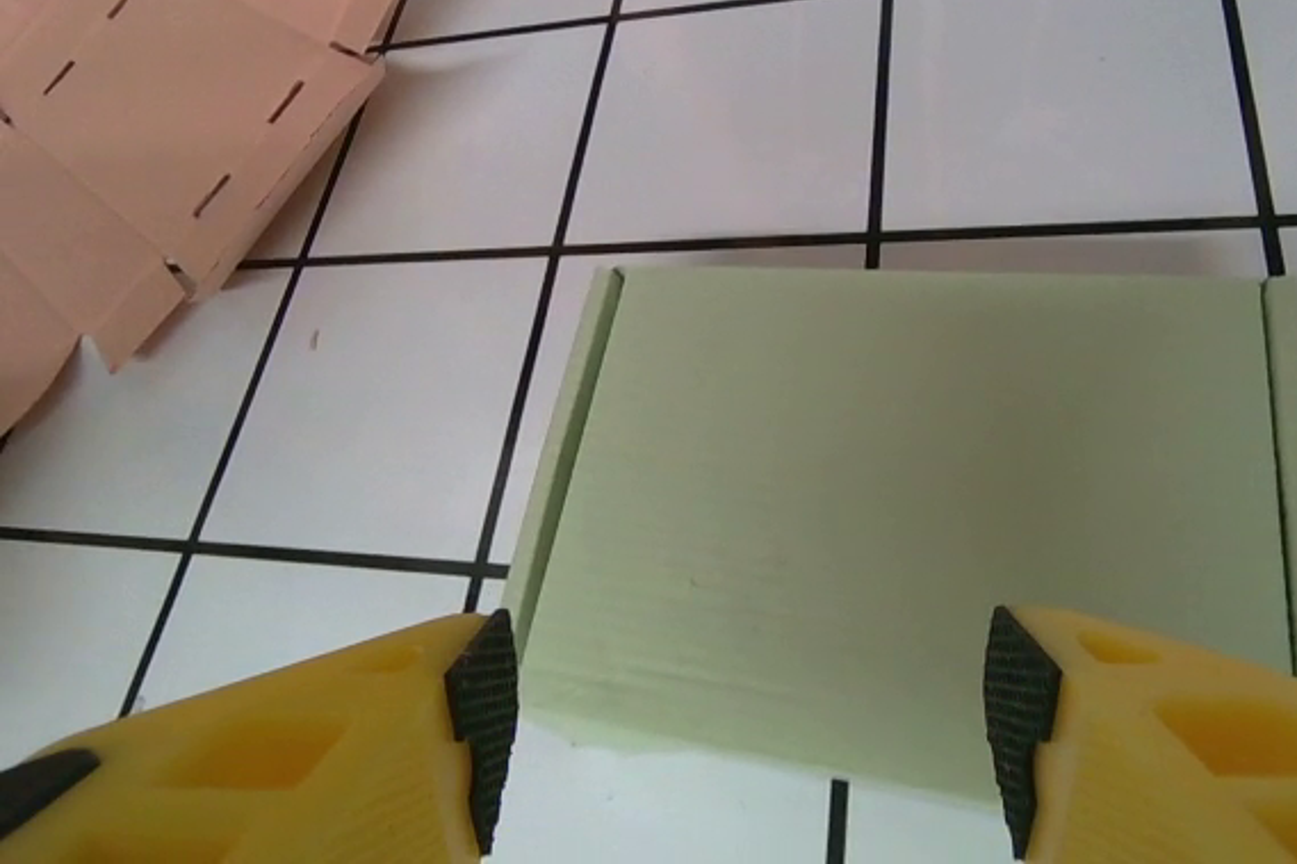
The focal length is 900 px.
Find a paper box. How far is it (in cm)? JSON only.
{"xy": [803, 475], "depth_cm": 18.2}
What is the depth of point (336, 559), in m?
0.253
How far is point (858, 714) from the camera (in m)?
0.160
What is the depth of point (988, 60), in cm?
27.4
